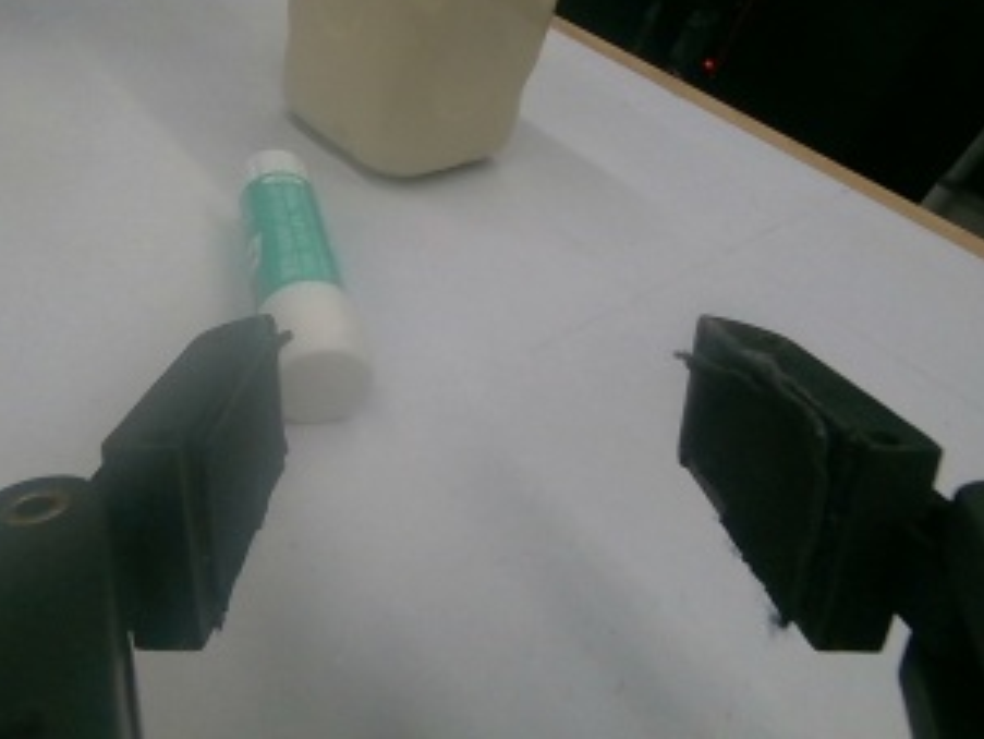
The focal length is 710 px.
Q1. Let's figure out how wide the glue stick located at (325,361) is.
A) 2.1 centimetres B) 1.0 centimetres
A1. A) 2.1 centimetres

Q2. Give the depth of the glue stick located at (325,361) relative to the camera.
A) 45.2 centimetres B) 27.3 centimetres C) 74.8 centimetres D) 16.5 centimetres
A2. D) 16.5 centimetres

